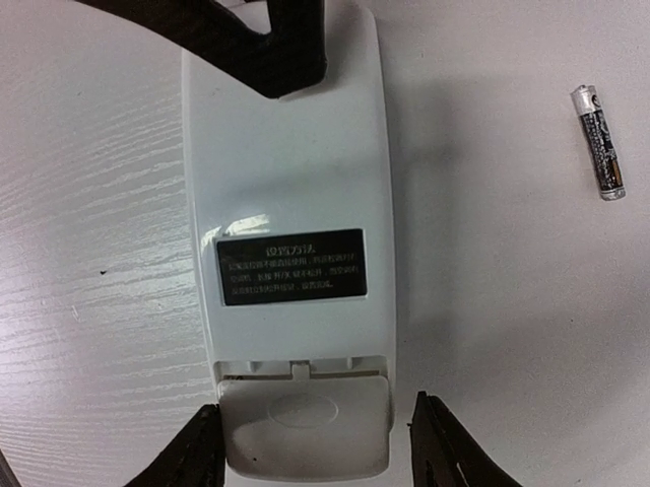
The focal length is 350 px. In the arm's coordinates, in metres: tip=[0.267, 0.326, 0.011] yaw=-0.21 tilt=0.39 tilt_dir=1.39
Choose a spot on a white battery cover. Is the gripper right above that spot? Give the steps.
White battery cover: at (306, 427)
Spot straight below the gripper: (315, 422)
Error right in the picture: about -0.003 m
Error up in the picture: about -0.001 m
Picture right, in the arm's axes = (cos(yaw), sin(yaw)) = (cos(-0.21), sin(-0.21)) = (0.978, -0.208)
Picture up, in the arm's axes = (-sin(yaw), cos(yaw)) = (0.208, 0.978)
Move = error right * picture right + error up * picture up = -0.003 * (0.978, -0.208) + (-0.001) * (0.208, 0.978) = (-0.003, 0.000) m
Target = tip + move = (0.267, 0.326) + (-0.003, 0.000) = (0.264, 0.326) m
Length of the move = sqrt((-0.003)^2 + 0.000^2) = 0.003 m
Lined up (within 0.02 m)? 0.003 < 0.02, so yes
